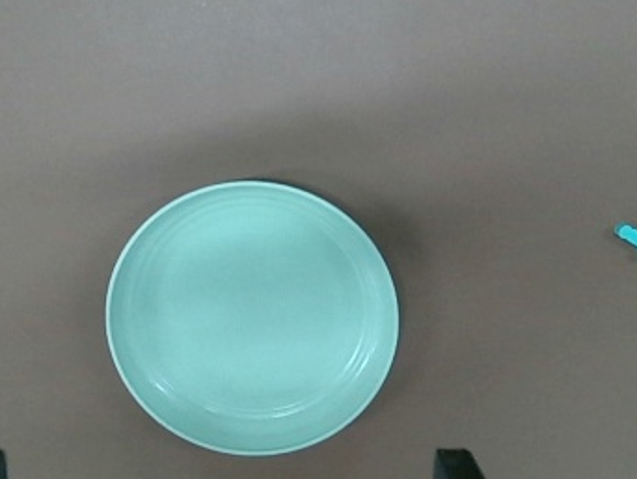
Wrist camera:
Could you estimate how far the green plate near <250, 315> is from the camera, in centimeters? 50.5
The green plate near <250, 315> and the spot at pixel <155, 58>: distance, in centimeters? 18.7
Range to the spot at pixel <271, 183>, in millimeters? 467
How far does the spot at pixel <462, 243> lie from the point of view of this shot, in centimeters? 50.4
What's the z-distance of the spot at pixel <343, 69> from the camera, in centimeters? 47.1
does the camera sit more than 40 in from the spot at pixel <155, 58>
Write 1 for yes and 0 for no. 0
